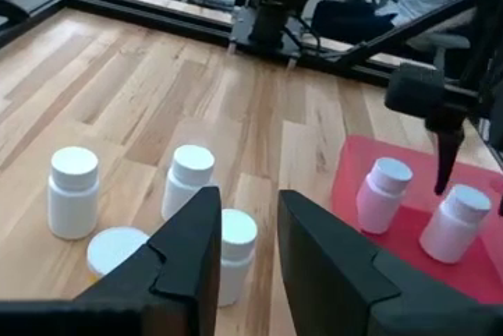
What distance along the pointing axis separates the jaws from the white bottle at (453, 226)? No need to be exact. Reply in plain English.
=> Something like 27 centimetres.
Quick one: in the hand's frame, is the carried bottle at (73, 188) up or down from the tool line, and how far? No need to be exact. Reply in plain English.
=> Go 10 centimetres down.
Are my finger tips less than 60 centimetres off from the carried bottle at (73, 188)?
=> yes
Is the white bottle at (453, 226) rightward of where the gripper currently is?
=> yes
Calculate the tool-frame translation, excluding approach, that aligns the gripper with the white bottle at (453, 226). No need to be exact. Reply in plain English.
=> Move 21 centimetres right and 17 centimetres down.
